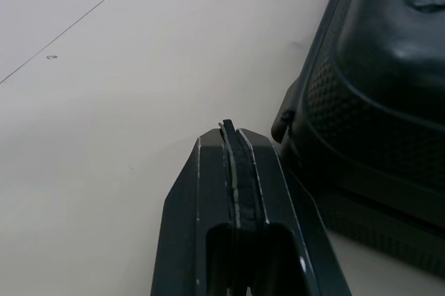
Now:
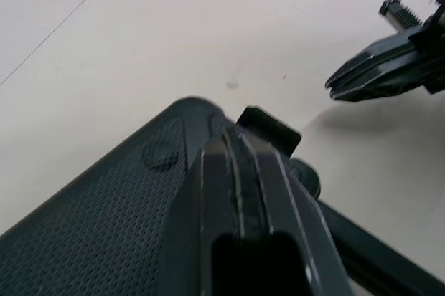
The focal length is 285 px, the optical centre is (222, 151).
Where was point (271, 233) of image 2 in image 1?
on the gripper
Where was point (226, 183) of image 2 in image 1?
on the gripper
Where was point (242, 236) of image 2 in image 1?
on the gripper
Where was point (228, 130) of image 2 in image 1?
on the gripper
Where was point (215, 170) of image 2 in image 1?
on the gripper
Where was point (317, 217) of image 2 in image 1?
on the gripper
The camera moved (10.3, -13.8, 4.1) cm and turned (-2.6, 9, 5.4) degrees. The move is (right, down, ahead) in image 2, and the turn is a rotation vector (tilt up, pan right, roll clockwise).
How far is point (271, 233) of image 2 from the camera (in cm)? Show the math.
Same point in image 1: it moves with the camera, so can't triangulate
Depth ≈ 5.6 cm
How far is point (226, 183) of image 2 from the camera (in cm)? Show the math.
Same point in image 1: it moves with the camera, so can't triangulate
Depth ≈ 6.2 cm
